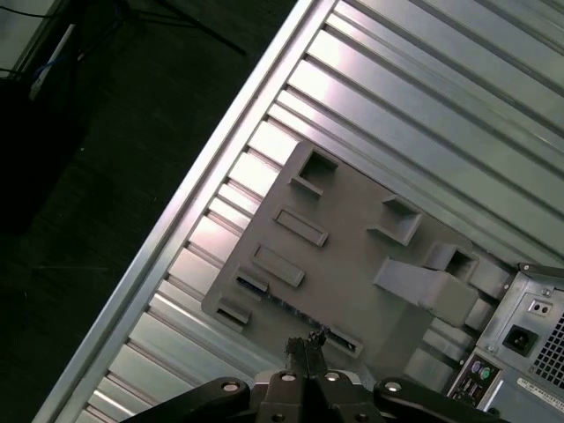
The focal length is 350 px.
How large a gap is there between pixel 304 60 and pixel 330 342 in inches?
11.74

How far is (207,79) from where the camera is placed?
1228 mm

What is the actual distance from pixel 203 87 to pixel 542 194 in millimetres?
1103

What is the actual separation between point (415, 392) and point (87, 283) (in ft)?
4.236

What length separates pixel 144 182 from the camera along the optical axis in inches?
47.35

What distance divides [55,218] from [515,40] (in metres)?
1.326

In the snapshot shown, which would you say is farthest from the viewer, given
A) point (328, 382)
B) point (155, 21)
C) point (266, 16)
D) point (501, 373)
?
point (266, 16)

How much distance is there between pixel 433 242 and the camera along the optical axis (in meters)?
0.367

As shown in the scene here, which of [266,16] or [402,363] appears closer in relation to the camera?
[402,363]

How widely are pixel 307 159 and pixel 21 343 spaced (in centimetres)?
133.0

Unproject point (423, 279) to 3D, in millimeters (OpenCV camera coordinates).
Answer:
(103, 46, 252)

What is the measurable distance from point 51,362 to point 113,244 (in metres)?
0.451

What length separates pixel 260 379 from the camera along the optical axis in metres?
0.122

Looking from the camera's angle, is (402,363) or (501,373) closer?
(501,373)

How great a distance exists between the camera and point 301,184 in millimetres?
337

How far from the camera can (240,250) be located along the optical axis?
36.2cm

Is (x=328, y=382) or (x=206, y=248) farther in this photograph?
(x=206, y=248)

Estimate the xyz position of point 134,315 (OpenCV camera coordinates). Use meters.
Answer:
(-0.154, 0.105, 0.366)

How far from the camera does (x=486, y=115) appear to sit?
379 mm

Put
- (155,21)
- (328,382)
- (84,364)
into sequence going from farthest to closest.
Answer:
(155,21)
(84,364)
(328,382)

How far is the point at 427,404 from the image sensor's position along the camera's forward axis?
105mm

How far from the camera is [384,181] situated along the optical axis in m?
0.375

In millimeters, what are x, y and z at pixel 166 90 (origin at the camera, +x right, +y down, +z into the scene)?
(-400, -444, 1224)
